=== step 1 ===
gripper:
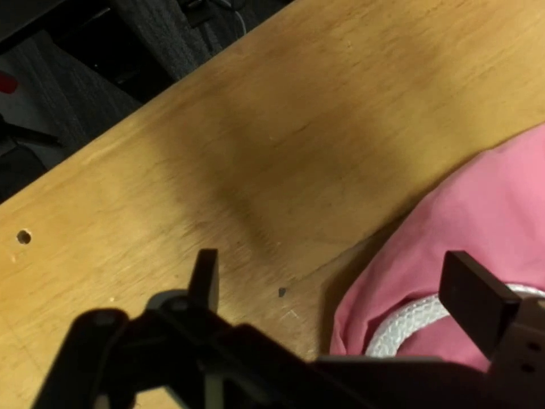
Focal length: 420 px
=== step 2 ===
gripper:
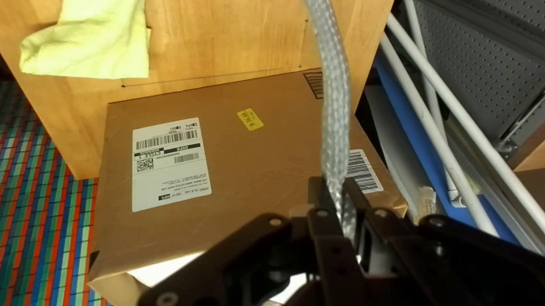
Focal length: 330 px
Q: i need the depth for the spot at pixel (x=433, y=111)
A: about 1.224 m
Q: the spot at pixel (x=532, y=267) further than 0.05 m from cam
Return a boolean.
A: true
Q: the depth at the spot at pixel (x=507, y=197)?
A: about 1.110 m
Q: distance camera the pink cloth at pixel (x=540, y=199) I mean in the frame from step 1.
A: about 0.248 m
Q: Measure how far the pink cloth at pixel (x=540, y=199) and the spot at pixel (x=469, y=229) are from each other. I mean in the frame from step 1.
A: about 0.051 m
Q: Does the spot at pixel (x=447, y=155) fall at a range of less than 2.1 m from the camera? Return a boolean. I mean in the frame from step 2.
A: true
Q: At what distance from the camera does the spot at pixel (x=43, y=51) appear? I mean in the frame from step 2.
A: about 0.402 m
